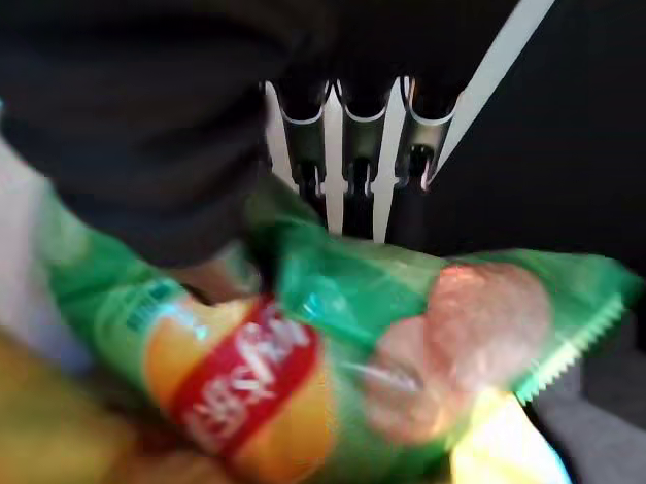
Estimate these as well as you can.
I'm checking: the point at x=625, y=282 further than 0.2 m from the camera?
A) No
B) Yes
A

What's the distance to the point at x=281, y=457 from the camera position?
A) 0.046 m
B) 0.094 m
B

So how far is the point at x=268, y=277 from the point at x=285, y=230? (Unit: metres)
0.017 m.

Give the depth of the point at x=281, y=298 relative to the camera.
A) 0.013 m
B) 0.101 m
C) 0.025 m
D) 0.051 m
B

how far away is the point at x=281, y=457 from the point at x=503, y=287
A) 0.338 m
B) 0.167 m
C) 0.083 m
C

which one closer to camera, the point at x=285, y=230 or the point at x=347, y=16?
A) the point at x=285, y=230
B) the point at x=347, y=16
B

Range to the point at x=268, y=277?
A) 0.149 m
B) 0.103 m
B

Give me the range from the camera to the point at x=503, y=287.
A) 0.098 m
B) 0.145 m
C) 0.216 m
A

